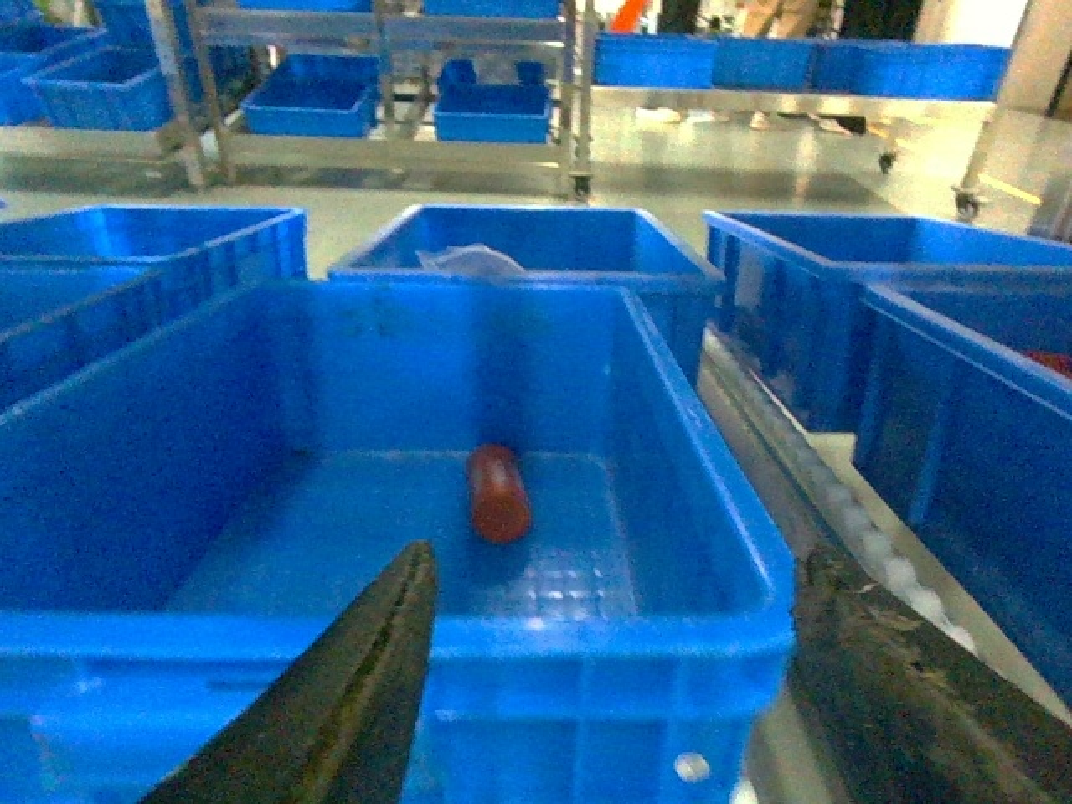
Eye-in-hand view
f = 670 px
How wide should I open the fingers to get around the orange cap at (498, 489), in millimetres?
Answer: 40 millimetres or so.
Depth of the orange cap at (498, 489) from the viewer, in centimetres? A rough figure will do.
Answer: I'd estimate 49 centimetres.
